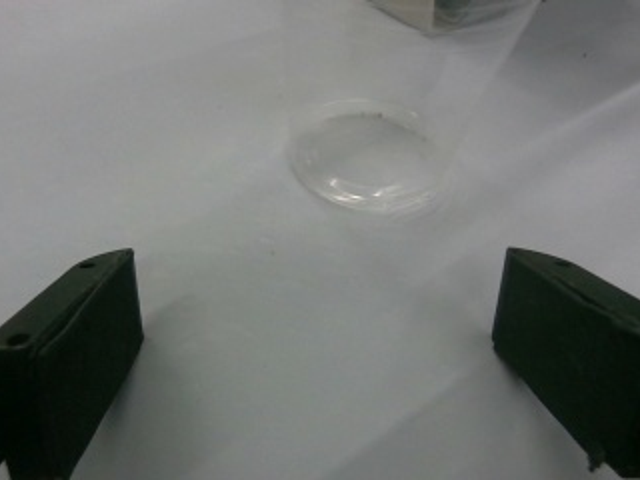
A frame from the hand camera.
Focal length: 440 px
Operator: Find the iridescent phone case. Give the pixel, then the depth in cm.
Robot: No iridescent phone case in this image
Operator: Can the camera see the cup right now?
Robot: Yes
